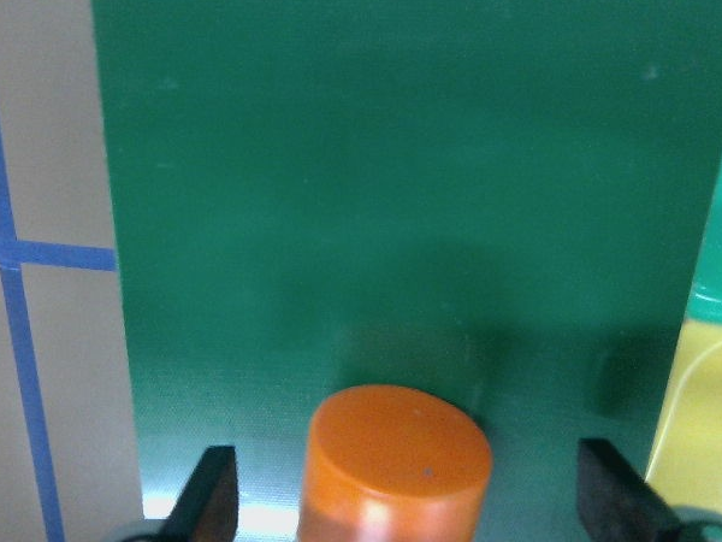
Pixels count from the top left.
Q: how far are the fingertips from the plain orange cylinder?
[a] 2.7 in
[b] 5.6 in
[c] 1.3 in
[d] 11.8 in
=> [c] 1.3 in
